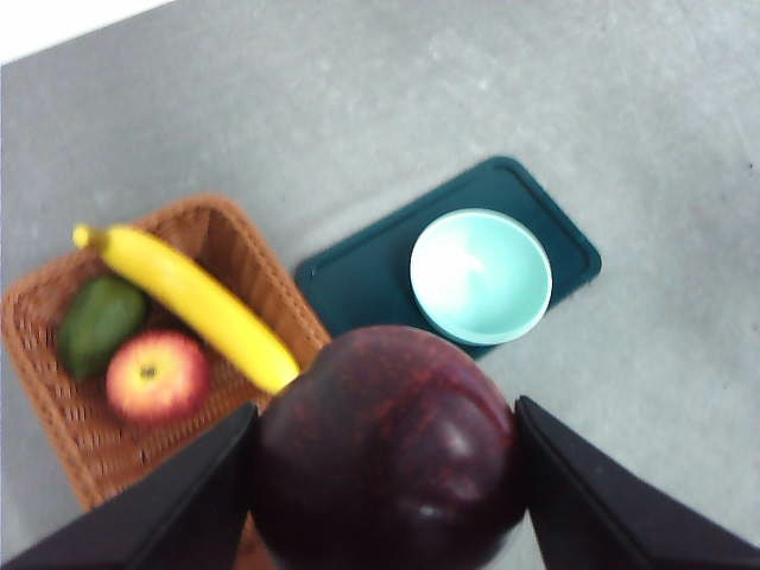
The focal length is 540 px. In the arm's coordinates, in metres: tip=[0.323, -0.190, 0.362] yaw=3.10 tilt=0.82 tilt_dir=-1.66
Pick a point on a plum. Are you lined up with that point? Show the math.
Plum: pixel (388, 449)
Where the gripper would land if lowered straight down: (393, 415)
Offset right in the picture ≈ -0.002 m
Offset up in the picture ≈ -0.012 m
Picture right, in the arm's axes = (cos(yaw), sin(yaw)) = (cos(3.10), sin(3.10)) = (-0.999, 0.042)
Picture up, in the arm's axes = (-sin(yaw), cos(yaw)) = (-0.042, -0.999)
Move = offset right × picture right + offset up × picture up = -0.002 × (-0.999, 0.042) + (-0.012) × (-0.042, -0.999) = (0.003, 0.012) m
New position = tip + move = (0.323, -0.190) + (0.003, 0.012) = (0.326, -0.178) m
Length of the move = √(0.003² + 0.012²) = 0.012 m
Lined up (within 0.02 m)? 0.012 < 0.02, so yes
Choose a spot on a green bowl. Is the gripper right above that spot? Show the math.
Green bowl: pixel (481, 277)
Where the gripper would land if lowered straight down: (393, 415)
Offset right in the picture ≈ 0.104 m
Offset up in the picture ≈ 0.205 m
Picture right, in the arm's axes = (cos(yaw), sin(yaw)) = (cos(3.10), sin(3.10)) = (-0.999, 0.042)
Picture up, in the arm's axes = (-sin(yaw), cos(yaw)) = (-0.042, -0.999)
Move = offset right × picture right + offset up × picture up = 0.104 × (-0.999, 0.042) + 0.205 × (-0.042, -0.999) = (-0.113, -0.200) m
New position = tip + move = (0.323, -0.190) + (-0.113, -0.200) = (0.210, -0.390) m
Length of the move = √((-0.113)² + (-0.200)²) = 0.230 m
Lined up (within 0.02 m)? 0.230 ≥ 0.02, so no
